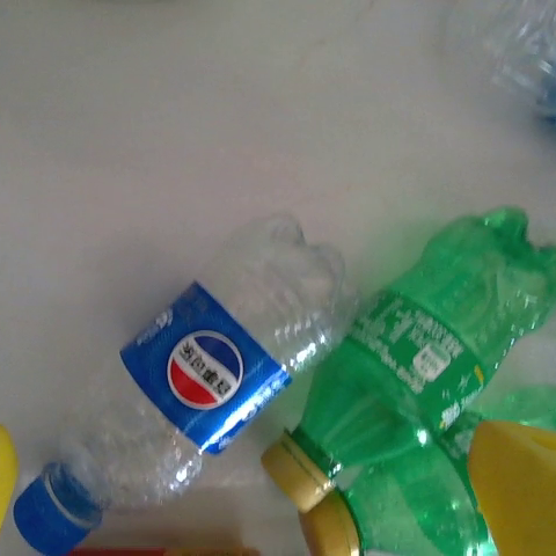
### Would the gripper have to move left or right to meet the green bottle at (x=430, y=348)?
Right.

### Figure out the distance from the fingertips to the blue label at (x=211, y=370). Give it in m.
0.070 m.

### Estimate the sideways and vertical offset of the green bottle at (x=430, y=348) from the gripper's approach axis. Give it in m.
Right by 0.077 m / down by 0.032 m.

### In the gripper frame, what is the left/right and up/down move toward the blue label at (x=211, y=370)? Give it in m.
Left by 0.010 m / down by 0.028 m.

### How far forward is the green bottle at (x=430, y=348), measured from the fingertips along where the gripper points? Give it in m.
0.083 m.

